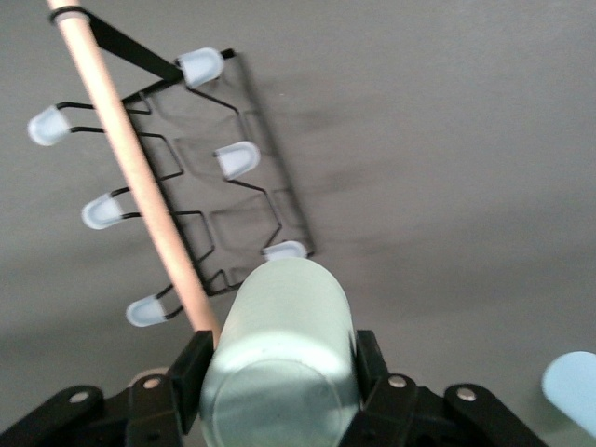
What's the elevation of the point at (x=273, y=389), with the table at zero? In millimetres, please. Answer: 284
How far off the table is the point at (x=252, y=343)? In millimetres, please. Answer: 279
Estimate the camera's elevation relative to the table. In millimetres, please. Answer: 387
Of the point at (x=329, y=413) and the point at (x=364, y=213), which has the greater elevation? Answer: point at (x=329, y=413)
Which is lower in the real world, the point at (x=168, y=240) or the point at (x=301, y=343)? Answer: point at (x=168, y=240)
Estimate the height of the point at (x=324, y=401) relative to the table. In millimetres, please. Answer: 284
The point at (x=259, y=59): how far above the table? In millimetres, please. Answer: 0
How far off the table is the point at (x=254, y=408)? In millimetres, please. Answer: 284
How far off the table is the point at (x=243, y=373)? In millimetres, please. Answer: 283
